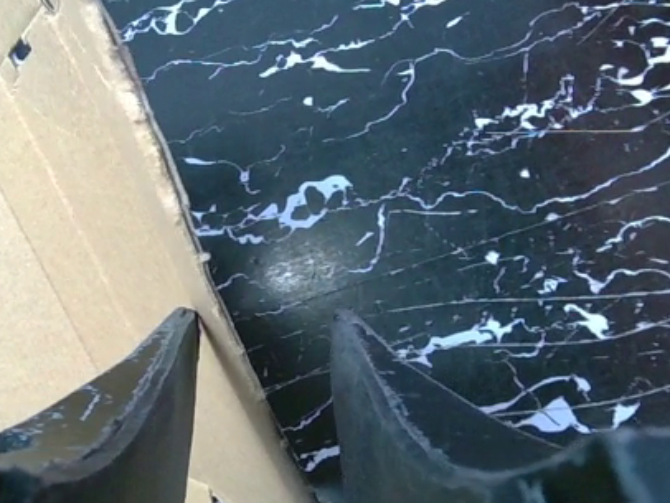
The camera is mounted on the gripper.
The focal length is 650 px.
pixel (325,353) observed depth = 326 mm.
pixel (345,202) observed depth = 350 mm.
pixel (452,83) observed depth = 365 mm.
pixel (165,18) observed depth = 407 mm.
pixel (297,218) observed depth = 351 mm.
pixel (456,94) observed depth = 362 mm.
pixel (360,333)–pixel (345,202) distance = 229 mm.
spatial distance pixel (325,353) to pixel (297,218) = 75 mm.
